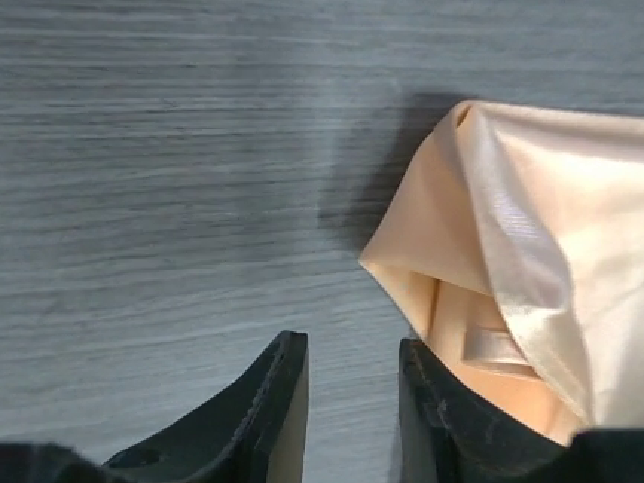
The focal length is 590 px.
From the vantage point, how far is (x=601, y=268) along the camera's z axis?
21.3 centimetres

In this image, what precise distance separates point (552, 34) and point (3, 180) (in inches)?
6.41

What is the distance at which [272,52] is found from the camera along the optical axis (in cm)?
16.1

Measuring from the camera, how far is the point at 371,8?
6.45 inches

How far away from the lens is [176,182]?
6.52 inches

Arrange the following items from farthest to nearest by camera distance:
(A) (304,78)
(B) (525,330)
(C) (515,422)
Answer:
(A) (304,78) > (B) (525,330) > (C) (515,422)

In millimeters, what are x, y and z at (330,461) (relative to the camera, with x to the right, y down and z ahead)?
(3, 83, 215)

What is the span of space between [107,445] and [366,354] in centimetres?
8.9

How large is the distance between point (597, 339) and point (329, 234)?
0.125 metres

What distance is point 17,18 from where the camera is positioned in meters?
0.143

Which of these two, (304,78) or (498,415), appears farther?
(304,78)

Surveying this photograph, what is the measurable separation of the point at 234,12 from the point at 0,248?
8.7 cm

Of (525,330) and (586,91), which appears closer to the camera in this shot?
(525,330)

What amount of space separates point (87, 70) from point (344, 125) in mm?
69

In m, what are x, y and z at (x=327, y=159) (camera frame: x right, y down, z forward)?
(0.002, -0.024, 0.175)

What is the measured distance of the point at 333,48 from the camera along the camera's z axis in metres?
0.165

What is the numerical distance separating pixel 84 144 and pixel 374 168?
81 millimetres

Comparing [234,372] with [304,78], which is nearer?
[304,78]

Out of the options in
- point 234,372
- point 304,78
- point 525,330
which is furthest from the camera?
point 234,372

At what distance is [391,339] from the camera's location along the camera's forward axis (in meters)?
0.204

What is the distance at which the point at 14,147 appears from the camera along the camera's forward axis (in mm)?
152

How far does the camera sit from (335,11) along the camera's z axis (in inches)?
6.36

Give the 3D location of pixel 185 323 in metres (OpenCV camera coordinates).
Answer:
(-0.041, 0.025, 0.180)
